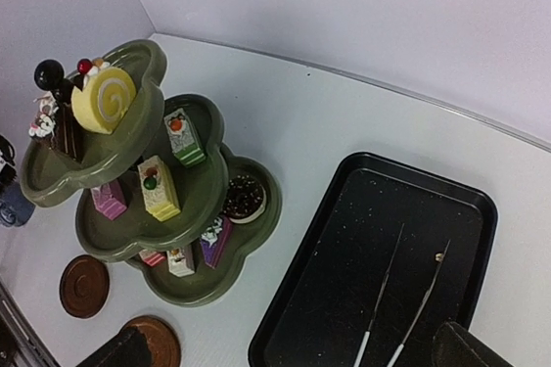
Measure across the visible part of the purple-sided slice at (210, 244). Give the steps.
True size ≈ 6.9 cm
Edge pixels: (204, 261), (223, 215)
Size in pixels = sqrt((223 - 204)^2 + (261 - 215)^2) = 50 px
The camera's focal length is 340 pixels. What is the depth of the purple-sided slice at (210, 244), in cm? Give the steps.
Depth = focal length * true size / size in pixels = 340 * 6.9 / 50 = 46.9 cm
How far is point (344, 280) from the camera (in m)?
0.423
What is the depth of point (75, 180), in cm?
24.1
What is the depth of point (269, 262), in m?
0.452
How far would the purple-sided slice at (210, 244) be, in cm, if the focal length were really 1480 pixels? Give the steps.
Depth = focal length * true size / size in pixels = 1480 * 6.9 / 50 = 204.2 cm
